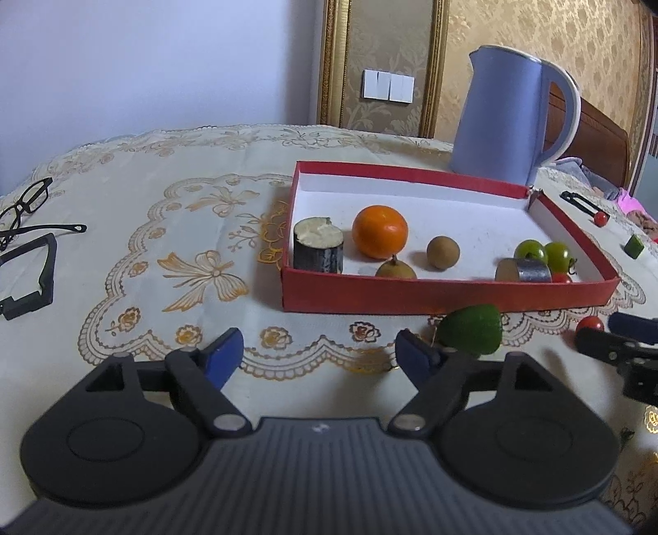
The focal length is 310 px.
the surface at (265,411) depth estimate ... 5.2 inches
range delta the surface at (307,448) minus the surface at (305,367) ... -4.0 inches
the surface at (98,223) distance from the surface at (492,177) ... 20.5 inches
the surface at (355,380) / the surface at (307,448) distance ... 4.1 inches
